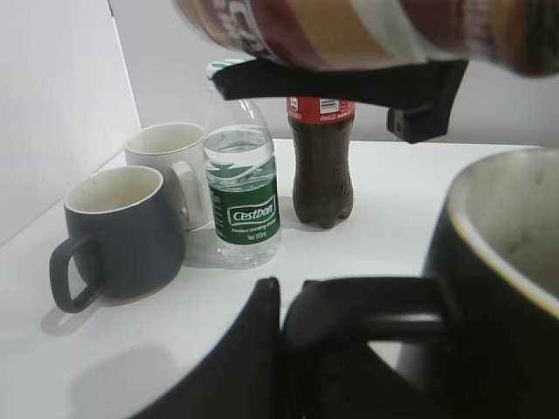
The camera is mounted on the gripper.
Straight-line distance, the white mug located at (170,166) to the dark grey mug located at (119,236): 10 cm.
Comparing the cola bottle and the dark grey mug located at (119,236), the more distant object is the cola bottle.
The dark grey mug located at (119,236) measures 10 cm across.
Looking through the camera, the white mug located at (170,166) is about 41 cm away.
